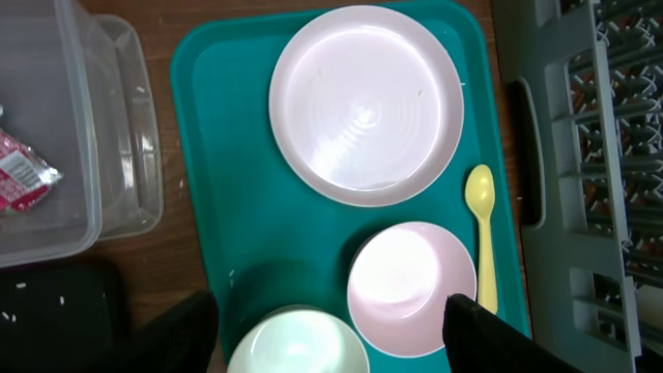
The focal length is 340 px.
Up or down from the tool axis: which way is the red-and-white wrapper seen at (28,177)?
down
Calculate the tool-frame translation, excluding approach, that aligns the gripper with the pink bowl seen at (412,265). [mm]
right 78 millimetres, down 139 millimetres
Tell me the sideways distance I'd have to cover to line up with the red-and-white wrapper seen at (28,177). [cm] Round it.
left 25 centimetres
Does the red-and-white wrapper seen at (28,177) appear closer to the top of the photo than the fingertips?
yes
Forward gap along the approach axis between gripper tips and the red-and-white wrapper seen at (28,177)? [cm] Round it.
about 18 centimetres
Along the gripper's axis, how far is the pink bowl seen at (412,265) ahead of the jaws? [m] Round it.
about 0.19 metres
